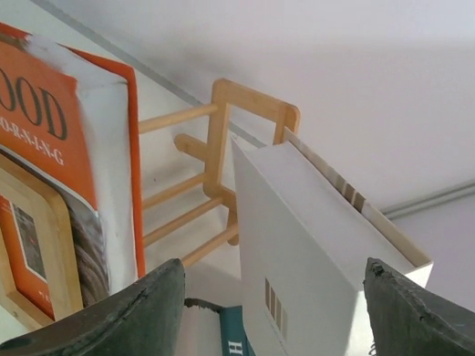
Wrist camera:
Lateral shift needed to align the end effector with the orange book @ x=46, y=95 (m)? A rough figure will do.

Estimate: 0.14 m left.

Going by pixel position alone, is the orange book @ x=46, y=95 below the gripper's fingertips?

No.

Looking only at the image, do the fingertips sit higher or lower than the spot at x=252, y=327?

The fingertips are higher in the image.

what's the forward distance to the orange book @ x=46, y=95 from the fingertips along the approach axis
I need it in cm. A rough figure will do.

Around 13 cm to go.

